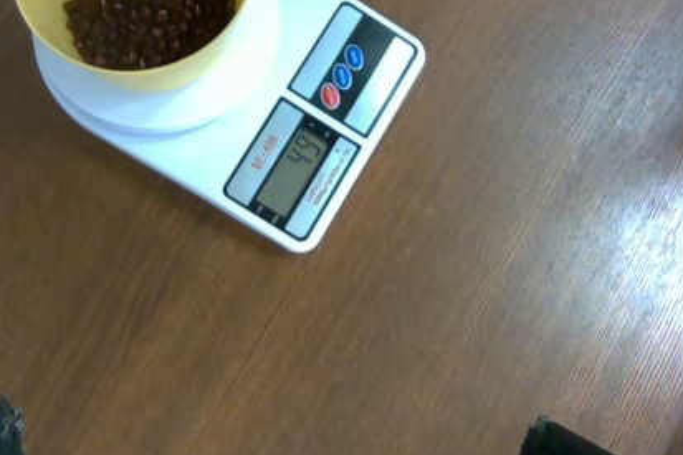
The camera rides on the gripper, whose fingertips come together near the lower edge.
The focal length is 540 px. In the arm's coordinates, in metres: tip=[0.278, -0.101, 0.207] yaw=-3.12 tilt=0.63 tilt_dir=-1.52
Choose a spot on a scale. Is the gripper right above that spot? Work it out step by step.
Scale: pixel (318, 146)
Spot straight below the gripper: (284, 380)
Offset right in the picture ≈ 0.019 m
Offset up in the picture ≈ 0.135 m
Picture right, in the arm's axes = (cos(yaw), sin(yaw)) = (cos(-3.12), sin(-3.12)) = (-1.000, -0.022)
Picture up, in the arm's axes = (-sin(yaw), cos(yaw)) = (0.022, -1.000)
Move = offset right × picture right + offset up × picture up = 0.019 × (-1.000, -0.022) + 0.135 × (0.022, -1.000) = (-0.016, -0.135) m
New position = tip + move = (0.278, -0.101) + (-0.016, -0.135) = (0.262, -0.236) m
Length of the move = √((-0.016)² + (-0.135)²) = 0.136 m
Lined up (within 0.02 m)? 0.136 ≥ 0.02, so no
